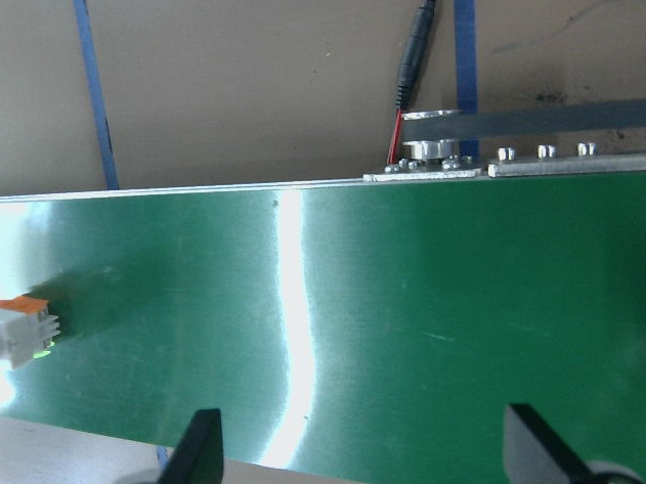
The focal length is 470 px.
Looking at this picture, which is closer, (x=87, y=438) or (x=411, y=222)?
(x=411, y=222)

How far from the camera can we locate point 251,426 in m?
0.25

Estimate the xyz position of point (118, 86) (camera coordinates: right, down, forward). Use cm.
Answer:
(-13.6, -10.4, 31.6)

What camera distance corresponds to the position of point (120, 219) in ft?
0.83

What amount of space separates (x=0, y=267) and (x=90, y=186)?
3.19 inches

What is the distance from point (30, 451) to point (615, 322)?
1.634ft

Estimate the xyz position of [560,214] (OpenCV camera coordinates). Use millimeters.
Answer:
(91, -11, 180)

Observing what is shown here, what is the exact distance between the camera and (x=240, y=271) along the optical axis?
236mm

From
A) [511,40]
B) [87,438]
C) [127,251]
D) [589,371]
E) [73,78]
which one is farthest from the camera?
[87,438]

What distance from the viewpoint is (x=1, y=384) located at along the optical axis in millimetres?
317

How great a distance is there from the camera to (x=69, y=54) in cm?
32.3

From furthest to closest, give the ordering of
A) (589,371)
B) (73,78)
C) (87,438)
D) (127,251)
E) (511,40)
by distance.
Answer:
(87,438), (73,78), (127,251), (511,40), (589,371)

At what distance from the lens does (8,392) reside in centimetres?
31.7

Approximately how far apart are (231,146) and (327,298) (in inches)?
5.07

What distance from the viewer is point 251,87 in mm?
284

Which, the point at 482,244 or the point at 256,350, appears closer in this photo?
the point at 482,244

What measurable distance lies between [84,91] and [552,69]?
29.3 cm

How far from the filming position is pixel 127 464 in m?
0.40

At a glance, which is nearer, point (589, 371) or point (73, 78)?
point (589, 371)

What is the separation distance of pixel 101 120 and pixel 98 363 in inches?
6.43

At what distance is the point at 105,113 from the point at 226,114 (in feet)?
0.31

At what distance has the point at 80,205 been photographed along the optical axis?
0.26m

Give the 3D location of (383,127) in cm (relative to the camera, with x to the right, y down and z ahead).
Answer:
(3.4, -6.4, 26.3)
